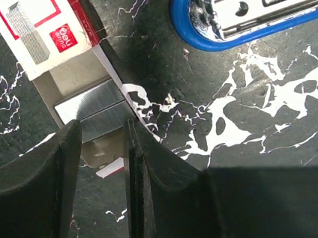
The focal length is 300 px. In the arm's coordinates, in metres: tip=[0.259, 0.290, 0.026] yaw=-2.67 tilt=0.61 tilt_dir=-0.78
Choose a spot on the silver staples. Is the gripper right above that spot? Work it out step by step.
Silver staples: pixel (91, 105)
Going straight down, the gripper lands at: (103, 122)
Error right in the image ≈ -0.006 m
Error up in the image ≈ 0.009 m
Image right, in the arm's axes = (cos(yaw), sin(yaw)) = (cos(-2.67), sin(-2.67)) = (-0.891, -0.454)
Image up, in the arm's axes = (-sin(yaw), cos(yaw)) = (0.454, -0.891)
Move = error right * image right + error up * image up = -0.006 * (-0.891, -0.454) + 0.009 * (0.454, -0.891) = (0.009, -0.005) m
Target = tip + move = (0.259, 0.290) + (0.009, -0.005) = (0.268, 0.285) m
Distance to move = sqrt(0.009^2 + (-0.005)^2) = 0.010 m
Lined up (within 0.02 m)? 0.010 < 0.02, so yes
